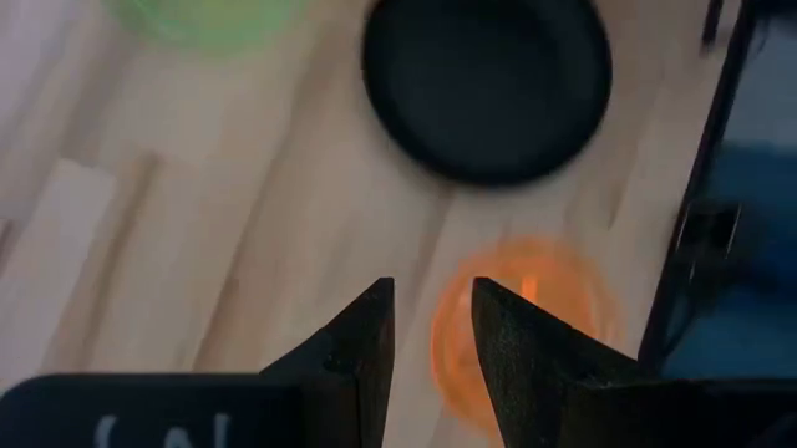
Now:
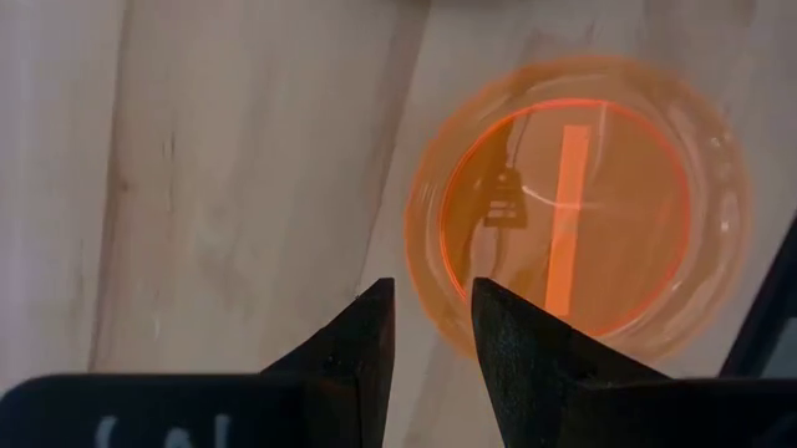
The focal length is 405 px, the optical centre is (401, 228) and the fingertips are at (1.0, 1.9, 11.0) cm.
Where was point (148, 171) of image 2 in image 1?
[259, 279]
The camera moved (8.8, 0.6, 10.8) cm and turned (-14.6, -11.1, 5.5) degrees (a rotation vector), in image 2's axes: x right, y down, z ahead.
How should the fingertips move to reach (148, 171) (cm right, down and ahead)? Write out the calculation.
Match in image 1: (259, 279)
Lens distortion: small
Corrected for the turn = (259, 279) rotated by (14.6, 11.1, -5.5) degrees = (343, 184)
Disparity in x = 343 - 148 = 195 px
Pixels from centre = 343 - 401 = -58 px
Depth = (focal length · move right - pixels from centre · move ahead) / disparity = (405 · 8.8 - (-58) · 10.8) / 195 = (3564 - (-626.4)) / 195 = 4190.4 / 195 = 21.5 cm
Right of the camera ≈ -13.6 cm
Down from the camera ≈ -3.1 cm
From the fingertips = (right, down, depth) - fingertips = (-13.6, -3.1, 21.5) - (1.0, 1.9, 11.0) = (-14.6, -5.0, 10.5) cm
Is that point where the fingertips would close? no
